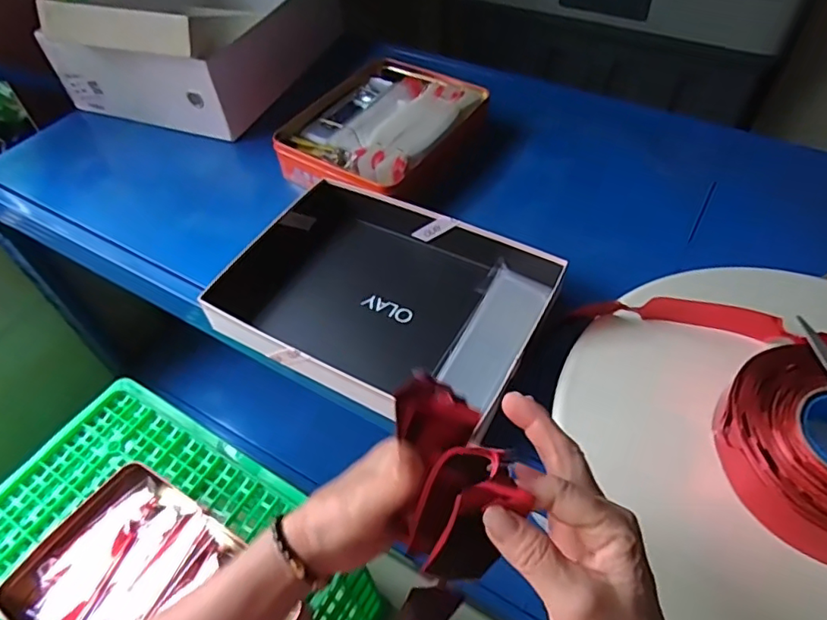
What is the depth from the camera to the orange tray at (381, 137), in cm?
74.6
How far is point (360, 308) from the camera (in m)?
0.555
